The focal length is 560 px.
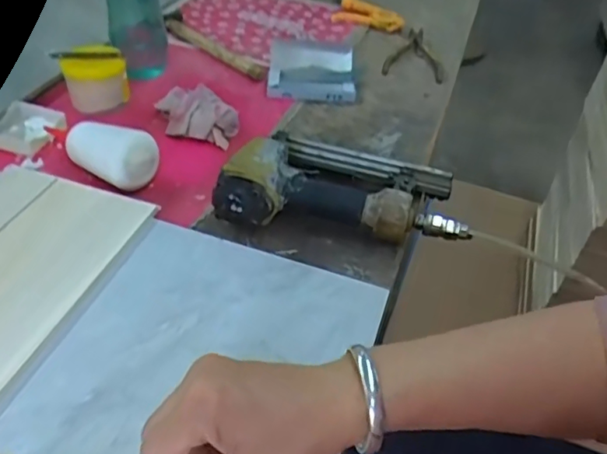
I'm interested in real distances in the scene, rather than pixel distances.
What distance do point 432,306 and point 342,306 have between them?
35.0cm

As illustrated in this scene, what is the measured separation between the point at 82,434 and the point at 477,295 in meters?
0.553

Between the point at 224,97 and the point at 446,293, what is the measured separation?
41.6cm

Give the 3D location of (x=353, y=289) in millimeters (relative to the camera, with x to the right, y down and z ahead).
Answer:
(46, 58, 512)

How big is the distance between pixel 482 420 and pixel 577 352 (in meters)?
0.064

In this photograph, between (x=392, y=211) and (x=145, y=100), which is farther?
(x=145, y=100)

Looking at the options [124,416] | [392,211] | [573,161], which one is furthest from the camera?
[573,161]

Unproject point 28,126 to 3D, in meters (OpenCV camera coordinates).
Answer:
(-0.343, -0.126, 0.694)

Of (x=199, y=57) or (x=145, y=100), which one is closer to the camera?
(x=145, y=100)

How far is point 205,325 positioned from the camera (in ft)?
1.541

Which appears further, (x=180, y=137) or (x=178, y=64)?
(x=178, y=64)

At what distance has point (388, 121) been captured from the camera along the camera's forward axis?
2.485 feet

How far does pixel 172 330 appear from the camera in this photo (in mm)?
463

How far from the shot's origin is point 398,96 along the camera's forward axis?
82.1 centimetres

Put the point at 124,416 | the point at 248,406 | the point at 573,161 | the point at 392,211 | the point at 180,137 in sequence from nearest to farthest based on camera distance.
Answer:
the point at 248,406, the point at 124,416, the point at 392,211, the point at 180,137, the point at 573,161

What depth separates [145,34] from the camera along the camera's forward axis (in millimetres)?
773

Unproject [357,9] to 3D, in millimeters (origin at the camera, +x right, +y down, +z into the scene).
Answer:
(99, -399, 1021)

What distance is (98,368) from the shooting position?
17.01 inches

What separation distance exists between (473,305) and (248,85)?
450mm

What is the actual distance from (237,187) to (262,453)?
30.5 cm

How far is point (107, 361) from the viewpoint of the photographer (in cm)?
43.8

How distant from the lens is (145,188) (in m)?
0.623

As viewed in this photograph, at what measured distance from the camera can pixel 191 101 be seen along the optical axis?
27.95 inches
